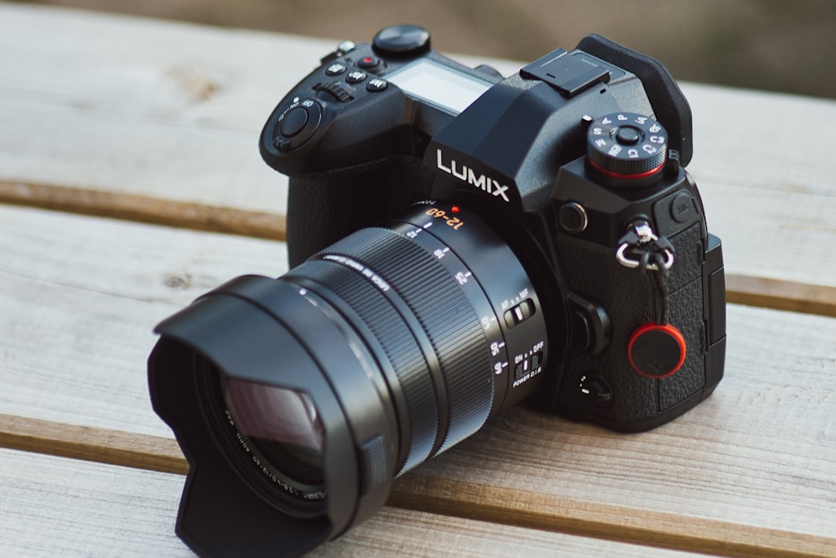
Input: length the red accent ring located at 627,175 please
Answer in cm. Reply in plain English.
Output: Along its longest axis, the red accent ring located at 627,175 measures 2.1 cm.
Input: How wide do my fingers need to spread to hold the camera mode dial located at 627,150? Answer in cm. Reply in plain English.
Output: For the camera mode dial located at 627,150, the width is 2.4 cm.
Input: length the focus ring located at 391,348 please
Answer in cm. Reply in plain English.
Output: The actual length of the focus ring located at 391,348 is close to 6.2 cm.
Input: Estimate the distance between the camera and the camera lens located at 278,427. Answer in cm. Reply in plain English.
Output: Judging by eye, the camera lens located at 278,427 is 58.5 cm from the camera.
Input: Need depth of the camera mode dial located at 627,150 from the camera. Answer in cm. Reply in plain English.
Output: Measured from the camera, the camera mode dial located at 627,150 is 58.1 cm away.
